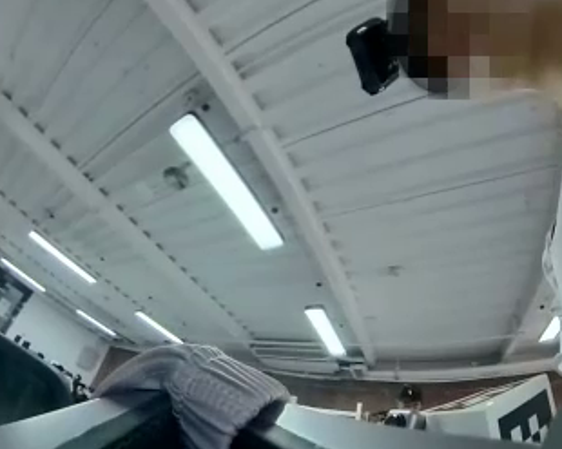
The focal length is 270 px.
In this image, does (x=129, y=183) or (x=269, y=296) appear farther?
(x=269, y=296)

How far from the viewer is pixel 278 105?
1.73 metres

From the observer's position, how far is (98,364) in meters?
3.82

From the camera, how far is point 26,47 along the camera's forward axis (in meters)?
1.35

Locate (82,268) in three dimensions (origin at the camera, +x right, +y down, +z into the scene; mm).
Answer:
(-2879, 637, 3268)

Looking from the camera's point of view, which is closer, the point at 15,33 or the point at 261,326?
the point at 15,33

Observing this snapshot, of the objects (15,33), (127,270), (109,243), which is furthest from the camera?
(127,270)

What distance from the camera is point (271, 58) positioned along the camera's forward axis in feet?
5.00

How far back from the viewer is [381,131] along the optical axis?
5.777 feet

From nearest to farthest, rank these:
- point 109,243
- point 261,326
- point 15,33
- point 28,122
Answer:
point 15,33 < point 28,122 < point 109,243 < point 261,326

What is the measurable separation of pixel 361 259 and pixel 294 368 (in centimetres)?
269.6

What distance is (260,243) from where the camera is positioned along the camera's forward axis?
2110 millimetres

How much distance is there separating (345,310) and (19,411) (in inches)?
118.39

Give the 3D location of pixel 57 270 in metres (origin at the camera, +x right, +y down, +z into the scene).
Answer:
(-3.733, 0.756, 3.543)

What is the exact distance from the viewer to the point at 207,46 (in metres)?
1.37

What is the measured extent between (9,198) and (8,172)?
69.1cm

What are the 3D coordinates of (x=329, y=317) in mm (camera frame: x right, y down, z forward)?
(525, 947, 2848)

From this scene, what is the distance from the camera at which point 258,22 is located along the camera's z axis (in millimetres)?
1378

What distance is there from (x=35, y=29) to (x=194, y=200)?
196.2 centimetres

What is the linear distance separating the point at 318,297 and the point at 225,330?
1821 millimetres

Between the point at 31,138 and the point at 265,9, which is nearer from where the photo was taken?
the point at 265,9

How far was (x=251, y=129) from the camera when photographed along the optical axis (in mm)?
1666

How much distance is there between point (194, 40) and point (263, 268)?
228.6 centimetres
